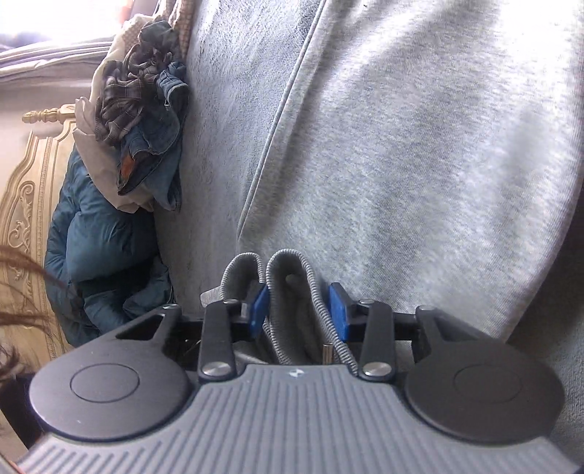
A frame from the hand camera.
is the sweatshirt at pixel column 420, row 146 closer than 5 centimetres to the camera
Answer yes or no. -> no
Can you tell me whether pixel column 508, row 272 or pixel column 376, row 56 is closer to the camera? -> pixel column 508, row 272
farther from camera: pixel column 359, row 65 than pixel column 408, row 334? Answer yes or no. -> yes
